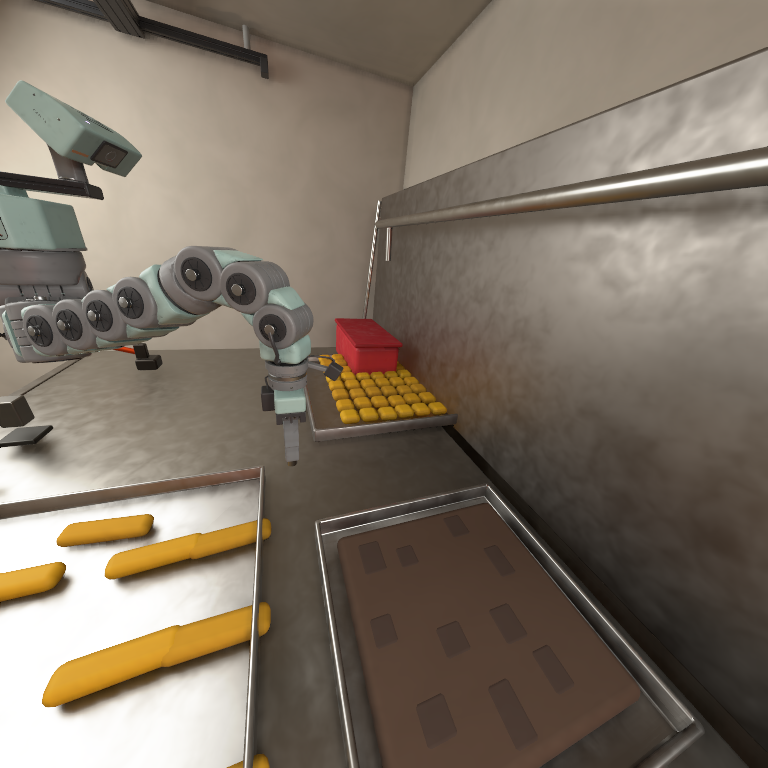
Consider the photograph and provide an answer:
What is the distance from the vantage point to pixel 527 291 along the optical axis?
2.954ft

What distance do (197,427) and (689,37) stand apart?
1805 mm

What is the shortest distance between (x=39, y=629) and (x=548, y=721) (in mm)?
899

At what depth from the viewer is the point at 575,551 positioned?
800 millimetres

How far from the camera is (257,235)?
193.6cm

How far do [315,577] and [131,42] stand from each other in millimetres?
2552

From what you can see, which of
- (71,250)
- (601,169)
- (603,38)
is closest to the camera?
(71,250)

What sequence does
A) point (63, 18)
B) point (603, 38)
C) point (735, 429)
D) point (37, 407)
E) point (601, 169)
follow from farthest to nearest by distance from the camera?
point (63, 18) → point (37, 407) → point (603, 38) → point (601, 169) → point (735, 429)

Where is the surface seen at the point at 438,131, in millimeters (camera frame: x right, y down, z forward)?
(314, -1453, 1628)

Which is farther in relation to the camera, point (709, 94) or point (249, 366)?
point (249, 366)

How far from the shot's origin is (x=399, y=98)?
1.871 meters

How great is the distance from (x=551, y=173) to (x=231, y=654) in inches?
53.22

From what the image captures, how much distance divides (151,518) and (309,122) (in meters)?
2.249

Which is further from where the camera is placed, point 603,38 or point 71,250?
point 603,38

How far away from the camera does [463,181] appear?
3.822 ft

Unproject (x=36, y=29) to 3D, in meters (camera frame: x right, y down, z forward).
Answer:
(-1.620, -1.653, 1.319)

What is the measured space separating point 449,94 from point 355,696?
2.352 metres

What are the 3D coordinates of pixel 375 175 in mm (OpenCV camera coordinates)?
(-60, -1483, 2013)

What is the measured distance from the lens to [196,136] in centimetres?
163.8

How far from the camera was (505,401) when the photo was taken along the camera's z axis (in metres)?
1.019

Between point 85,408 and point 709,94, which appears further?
point 85,408

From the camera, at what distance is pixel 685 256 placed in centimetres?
54.9

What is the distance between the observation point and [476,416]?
1178mm
